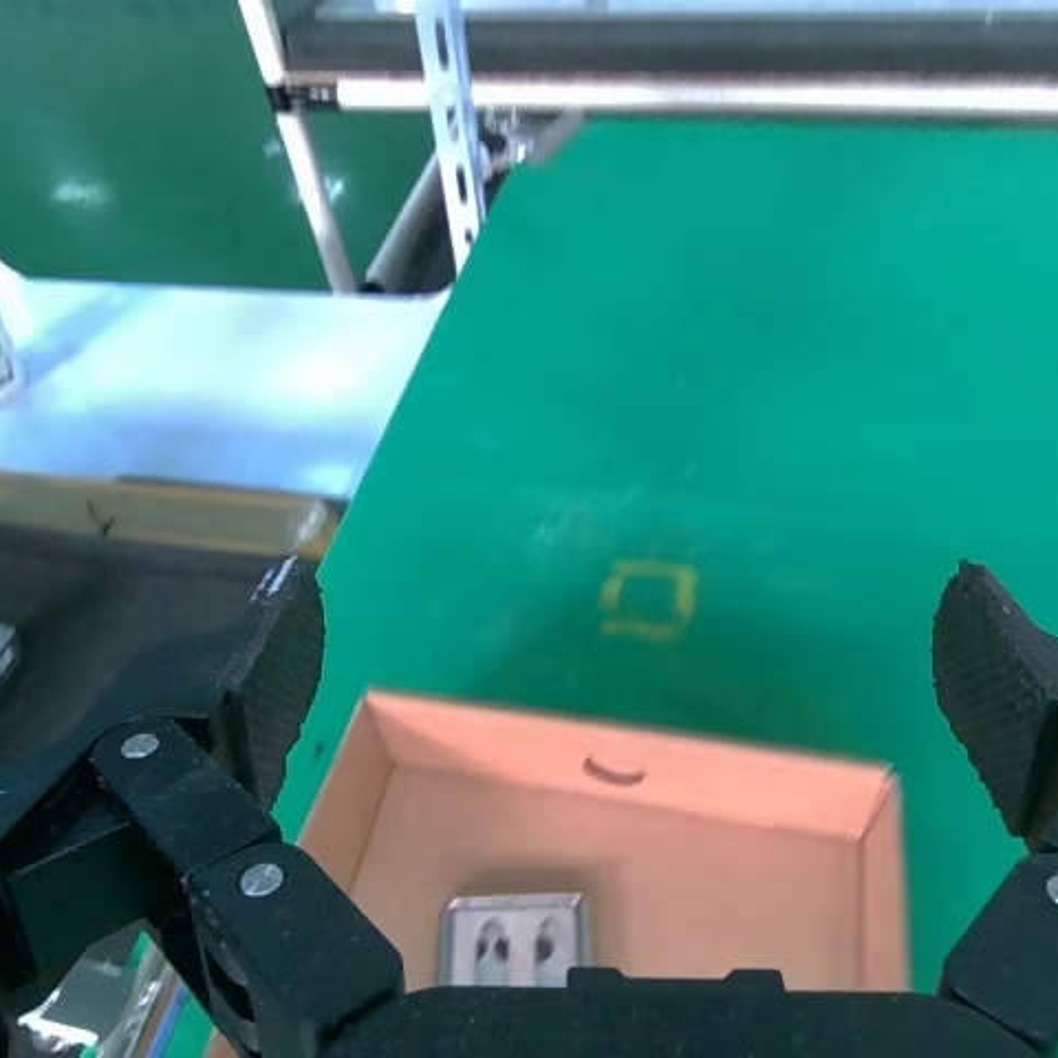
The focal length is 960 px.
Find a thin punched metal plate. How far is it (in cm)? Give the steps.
Position in the image: (519, 937)
Opposite edges: (441, 940), (589, 940)
Apparent size = 589 - 441 = 148 px
True size ≈ 4.8 cm
Distance from the camera = focal length × true size / apparent size = 960 × 4.8 / 148 = 31.1 cm
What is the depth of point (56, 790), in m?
0.104
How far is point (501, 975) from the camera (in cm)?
30.3
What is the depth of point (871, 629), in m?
0.388
